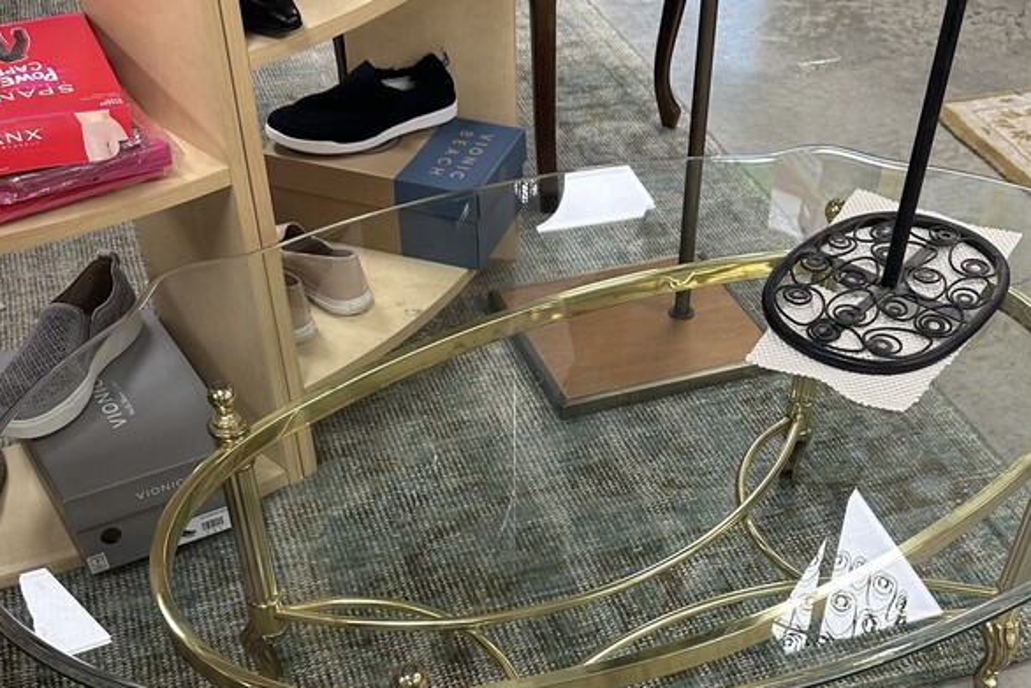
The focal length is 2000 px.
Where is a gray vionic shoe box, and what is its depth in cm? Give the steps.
Location: (129, 453)
Opposite edges: (94, 570), (162, 328)
Size in the image = √((162 - 94)² + (570 - 328)²) = 251 px
Real size ≈ 26.0 cm
Distance = focal length · real size / size in the image = 2000 · 26.0 / 251 = 207.2 cm
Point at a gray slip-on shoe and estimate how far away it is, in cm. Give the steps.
Location: (65, 352)
Opposite edges: (9, 435), (124, 271)
Size in the image = √((124 - 9)² + (435 - 271)²) = 200 px
Real size ≈ 21.6 cm
Distance = focal length · real size / size in the image = 2000 · 21.6 / 200 = 216.0 cm
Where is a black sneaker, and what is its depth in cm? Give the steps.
Location: (366, 109)
Opposite edges: (268, 136), (454, 85)
Size in the image = √((454 - 268)² + (136 - 85)²) = 193 px
Real size ≈ 24.9 cm
Distance = focal length · real size / size in the image = 2000 · 24.9 / 193 = 258.0 cm
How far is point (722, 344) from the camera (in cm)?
208.0
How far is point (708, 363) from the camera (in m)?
2.08
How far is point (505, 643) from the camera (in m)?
1.86
